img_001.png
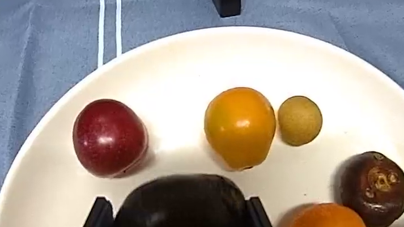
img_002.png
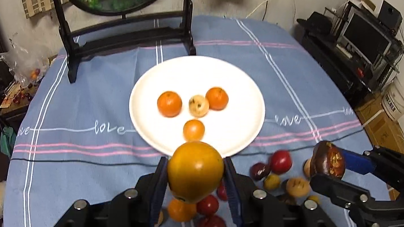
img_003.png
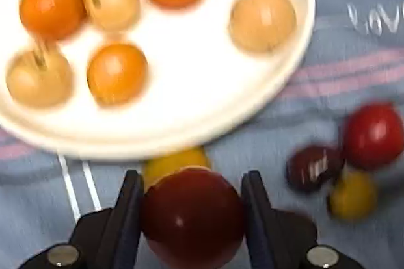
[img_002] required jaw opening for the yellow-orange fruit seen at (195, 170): 3.8 cm
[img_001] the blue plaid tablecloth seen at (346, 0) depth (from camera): 24.1 cm
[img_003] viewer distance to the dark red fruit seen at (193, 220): 10.4 cm
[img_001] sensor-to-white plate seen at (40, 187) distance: 16.7 cm
